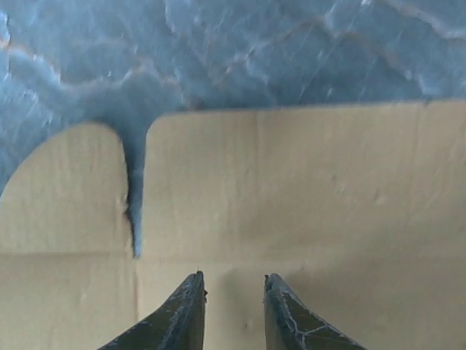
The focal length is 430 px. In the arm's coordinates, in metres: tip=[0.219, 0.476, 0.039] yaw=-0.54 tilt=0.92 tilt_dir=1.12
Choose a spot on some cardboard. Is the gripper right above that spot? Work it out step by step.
Cardboard: pixel (428, 226)
Where the gripper would land: (240, 279)
Gap right in the image: about 0.072 m
Gap up in the image: about 0.021 m
Image right, in the arm's axes = (cos(yaw), sin(yaw)) = (cos(-0.54), sin(-0.54)) = (0.858, -0.514)
Image up, in the arm's axes = (-sin(yaw), cos(yaw)) = (0.514, 0.858)
Move = gap right * image right + gap up * image up = 0.072 * (0.858, -0.514) + 0.021 * (0.514, 0.858) = (0.073, -0.019) m
New position = tip + move = (0.219, 0.476) + (0.073, -0.019) = (0.292, 0.457) m
Length of the move = sqrt(0.073^2 + (-0.019)^2) = 0.075 m
Lined up (within 0.02 m)? 0.075 >= 0.02, so no
